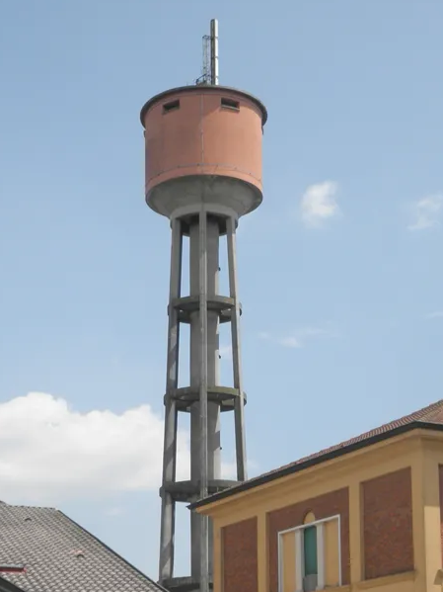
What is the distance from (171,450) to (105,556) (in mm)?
25709

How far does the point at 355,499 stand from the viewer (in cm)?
3197

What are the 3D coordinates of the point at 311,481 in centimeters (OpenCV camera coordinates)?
(230, 475, 3390)

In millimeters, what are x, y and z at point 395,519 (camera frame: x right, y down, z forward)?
(3986, 5117, 30404)

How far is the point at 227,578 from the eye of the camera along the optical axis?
37814 millimetres

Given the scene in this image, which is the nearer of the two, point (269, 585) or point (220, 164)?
point (269, 585)

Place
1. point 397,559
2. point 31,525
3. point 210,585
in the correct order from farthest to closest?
point 210,585, point 397,559, point 31,525

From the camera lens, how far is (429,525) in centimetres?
2921

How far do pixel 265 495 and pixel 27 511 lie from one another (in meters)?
10.7

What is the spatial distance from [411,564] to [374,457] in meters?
2.81

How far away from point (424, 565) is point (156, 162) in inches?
975

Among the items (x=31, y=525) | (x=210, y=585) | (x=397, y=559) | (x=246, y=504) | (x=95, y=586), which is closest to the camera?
(x=95, y=586)

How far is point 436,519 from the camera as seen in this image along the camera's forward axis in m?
29.4

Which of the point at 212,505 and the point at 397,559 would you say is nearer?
the point at 397,559

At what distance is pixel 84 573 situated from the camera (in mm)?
22288

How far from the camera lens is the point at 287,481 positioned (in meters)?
34.8

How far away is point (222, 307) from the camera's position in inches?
1958

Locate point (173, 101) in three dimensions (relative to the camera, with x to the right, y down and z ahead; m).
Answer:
(-1.83, -7.34, 50.44)

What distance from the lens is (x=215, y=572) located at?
3838 cm

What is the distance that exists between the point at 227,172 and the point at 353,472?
19.3m

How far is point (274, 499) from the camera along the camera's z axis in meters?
35.7

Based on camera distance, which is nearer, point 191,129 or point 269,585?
point 269,585

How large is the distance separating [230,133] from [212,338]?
7.68 metres
